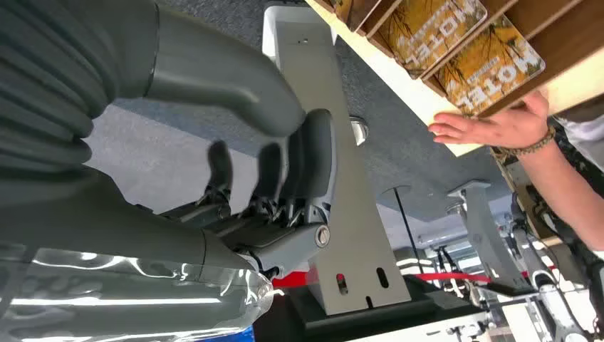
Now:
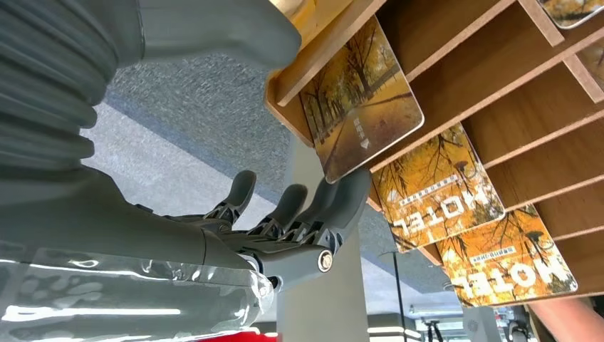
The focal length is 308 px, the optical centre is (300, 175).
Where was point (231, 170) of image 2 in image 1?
[224, 138]
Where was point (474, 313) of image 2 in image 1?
[476, 227]
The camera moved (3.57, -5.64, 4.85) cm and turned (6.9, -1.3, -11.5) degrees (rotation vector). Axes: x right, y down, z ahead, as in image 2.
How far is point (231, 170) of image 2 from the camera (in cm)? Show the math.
Match in image 1: (224, 138)
Lens distortion: small
With the camera's turn undone = (224, 138) rotated by (-6.9, 1.3, 11.5) degrees = (237, 162)
Shift in y = 162 - 170 = -8 px, too small to triangulate
Depth ~ 211.9 cm
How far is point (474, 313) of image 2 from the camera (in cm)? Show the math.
Match in image 1: (476, 227)
Lens distortion: small
With the camera's turn undone = (476, 227) rotated by (-6.9, 1.3, 11.5) degrees = (473, 304)
Shift in y = 304 - 313 = -9 px, too small to triangulate
Depth ~ 267.9 cm
